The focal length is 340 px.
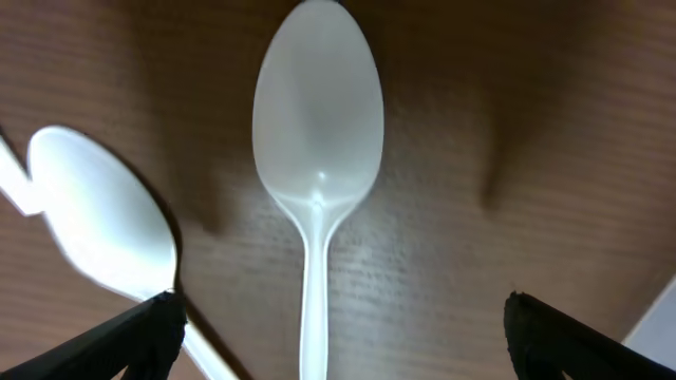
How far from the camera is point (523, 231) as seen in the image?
4.68 inches

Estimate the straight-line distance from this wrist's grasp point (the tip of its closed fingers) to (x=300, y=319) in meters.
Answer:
0.046

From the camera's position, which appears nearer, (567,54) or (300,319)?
(567,54)

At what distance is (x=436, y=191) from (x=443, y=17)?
5.1 centimetres

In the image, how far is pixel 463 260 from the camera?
124mm

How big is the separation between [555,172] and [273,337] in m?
0.120

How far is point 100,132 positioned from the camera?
10.0 centimetres

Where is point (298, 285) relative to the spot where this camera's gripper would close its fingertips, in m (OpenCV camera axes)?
(-0.015, 0.001, 0.032)

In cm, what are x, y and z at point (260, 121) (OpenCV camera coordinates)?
(-2.3, -2.0, 9.9)

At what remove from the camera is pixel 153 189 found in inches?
4.28

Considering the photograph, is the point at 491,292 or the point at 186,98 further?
the point at 491,292

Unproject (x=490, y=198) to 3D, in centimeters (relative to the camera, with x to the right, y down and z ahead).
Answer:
(4.9, 0.3, 11.3)

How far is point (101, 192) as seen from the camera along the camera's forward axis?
10.7 cm

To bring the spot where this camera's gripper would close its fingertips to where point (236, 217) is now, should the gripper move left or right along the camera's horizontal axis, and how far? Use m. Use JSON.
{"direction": "left", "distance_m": 0.034}

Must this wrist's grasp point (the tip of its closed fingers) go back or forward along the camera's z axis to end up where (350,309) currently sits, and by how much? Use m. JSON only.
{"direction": "forward", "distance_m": 0.038}

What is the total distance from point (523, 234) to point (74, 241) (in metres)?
0.153

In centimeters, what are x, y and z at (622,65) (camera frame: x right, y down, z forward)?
(7.9, -3.5, 9.5)

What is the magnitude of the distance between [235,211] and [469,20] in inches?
3.50

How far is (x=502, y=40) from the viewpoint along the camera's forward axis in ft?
0.300

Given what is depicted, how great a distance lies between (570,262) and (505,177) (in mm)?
47

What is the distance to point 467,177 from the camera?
0.109m

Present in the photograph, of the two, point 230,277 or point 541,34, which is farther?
point 230,277

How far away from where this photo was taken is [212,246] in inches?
4.67

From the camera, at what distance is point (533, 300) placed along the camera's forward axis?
0.085 meters
